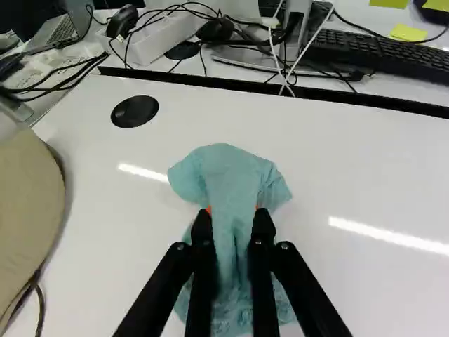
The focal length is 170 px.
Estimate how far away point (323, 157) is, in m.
0.24
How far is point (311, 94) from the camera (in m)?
0.31
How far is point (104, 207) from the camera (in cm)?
21.5
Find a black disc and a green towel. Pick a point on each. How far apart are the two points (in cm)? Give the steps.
Black disc: pixel (135, 111), depth ≈ 30.4 cm
Green towel: pixel (231, 175), depth ≈ 15.0 cm
Difference across the image ≈ 20.9 cm
Depth difference = 30.4 - 15.0 = 15.4 cm
Total distance = sqrt(difference across the image^2 + depth difference^2) = sqrt(20.9^2 + 15.4^2) = 26.0 cm
